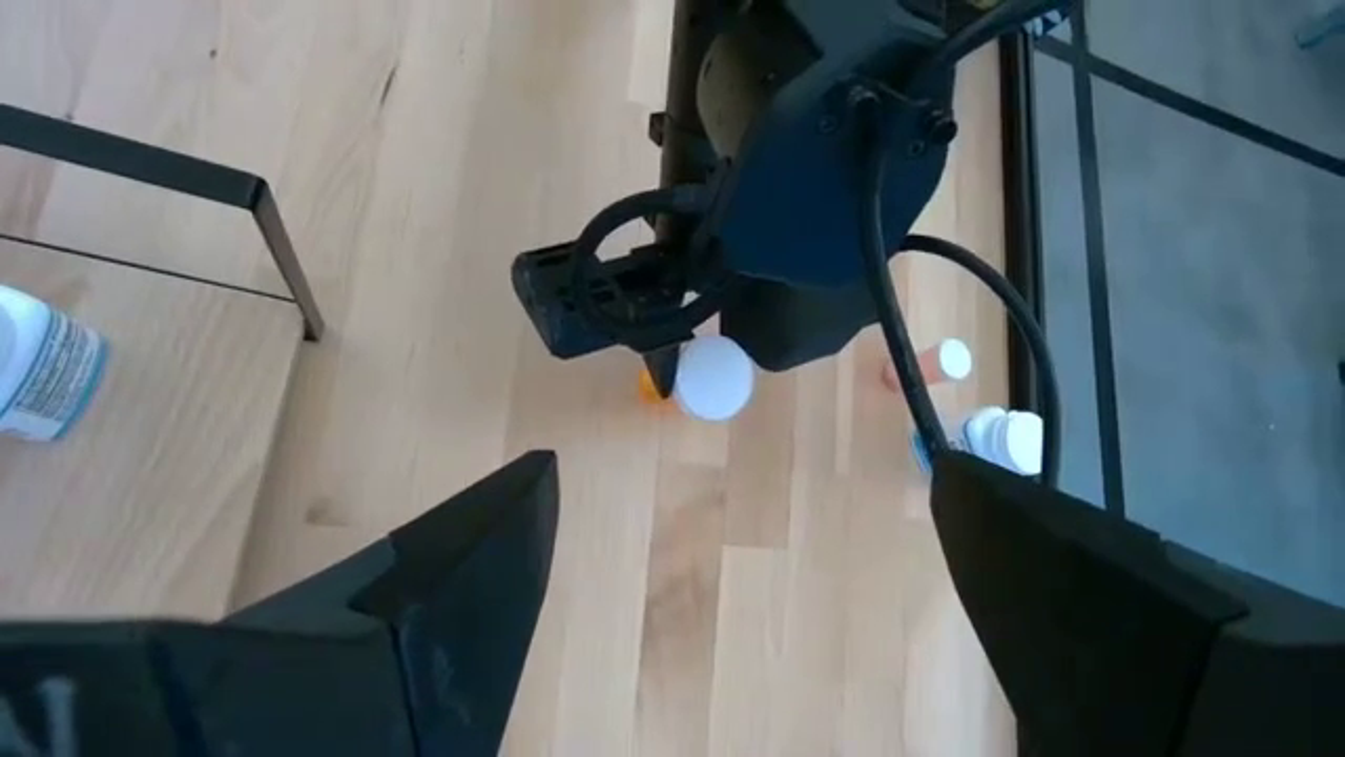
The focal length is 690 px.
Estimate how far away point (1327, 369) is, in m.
2.271
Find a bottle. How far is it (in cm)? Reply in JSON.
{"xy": [53, 350], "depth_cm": 24.7}
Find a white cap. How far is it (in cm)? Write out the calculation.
Pixel: (711, 387)
Edges: (679, 370), (753, 386)
Size in pixels = sqrt((753 - 679)^2 + (386 - 370)^2) = 76 px
Actual size ≈ 4.2 cm
Depth = focal length * actual size / size in pixels = 690 * 4.2 / 76 = 38.1 cm
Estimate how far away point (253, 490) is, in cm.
30.1
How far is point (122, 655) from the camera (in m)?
0.036
